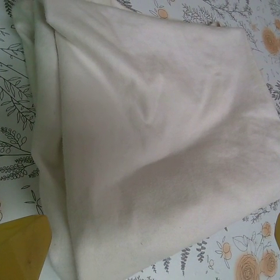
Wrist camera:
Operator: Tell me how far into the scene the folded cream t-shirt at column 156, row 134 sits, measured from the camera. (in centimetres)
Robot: 19.3 cm
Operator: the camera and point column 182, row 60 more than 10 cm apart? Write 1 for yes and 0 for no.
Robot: 1
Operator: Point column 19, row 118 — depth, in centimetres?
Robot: 16.5 cm
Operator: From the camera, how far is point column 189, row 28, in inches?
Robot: 8.9 in
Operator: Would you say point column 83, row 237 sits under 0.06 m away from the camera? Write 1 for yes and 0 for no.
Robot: 0
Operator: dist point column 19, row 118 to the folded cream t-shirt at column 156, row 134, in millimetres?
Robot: 103 mm
